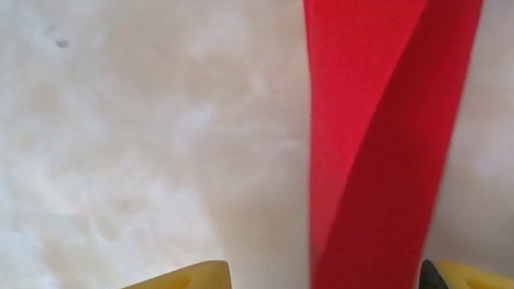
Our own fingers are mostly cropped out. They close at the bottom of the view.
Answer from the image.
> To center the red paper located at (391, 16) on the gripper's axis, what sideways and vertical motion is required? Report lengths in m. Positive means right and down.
[0.014, -0.045]
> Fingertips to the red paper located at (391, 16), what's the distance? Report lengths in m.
0.058
